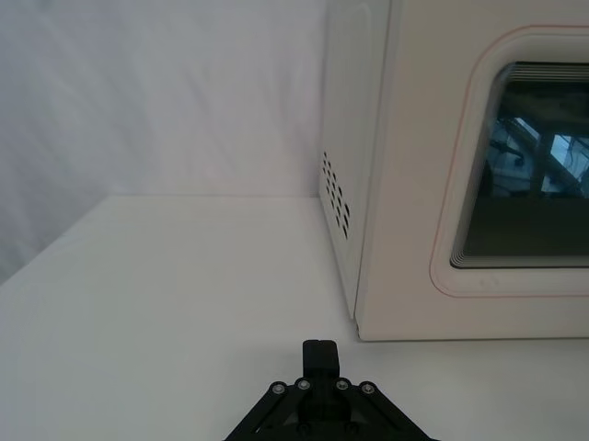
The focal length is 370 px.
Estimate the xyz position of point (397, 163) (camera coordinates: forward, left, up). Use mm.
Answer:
(197, -53, 31)

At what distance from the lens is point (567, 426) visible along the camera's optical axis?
214 millimetres

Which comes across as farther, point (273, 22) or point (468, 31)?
point (273, 22)

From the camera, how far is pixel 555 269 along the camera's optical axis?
0.239 m

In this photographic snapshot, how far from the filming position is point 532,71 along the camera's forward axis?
17.8cm

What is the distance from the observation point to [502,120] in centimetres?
19.1

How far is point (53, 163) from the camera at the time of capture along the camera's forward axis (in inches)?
19.26

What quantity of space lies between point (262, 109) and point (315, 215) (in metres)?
0.151

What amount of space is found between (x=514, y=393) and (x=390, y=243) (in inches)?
5.17

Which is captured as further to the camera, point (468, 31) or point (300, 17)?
point (300, 17)

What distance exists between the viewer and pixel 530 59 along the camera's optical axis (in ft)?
0.571

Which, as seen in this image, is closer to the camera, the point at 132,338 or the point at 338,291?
the point at 132,338

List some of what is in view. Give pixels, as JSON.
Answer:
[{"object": "vented side wall", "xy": [338, 197]}]

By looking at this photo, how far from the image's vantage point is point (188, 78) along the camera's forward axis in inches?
17.51

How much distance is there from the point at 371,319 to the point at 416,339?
43mm

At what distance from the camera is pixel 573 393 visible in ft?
0.771

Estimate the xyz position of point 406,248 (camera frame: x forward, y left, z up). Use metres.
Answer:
(0.225, -0.066, -0.017)

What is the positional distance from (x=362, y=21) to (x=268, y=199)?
0.300m
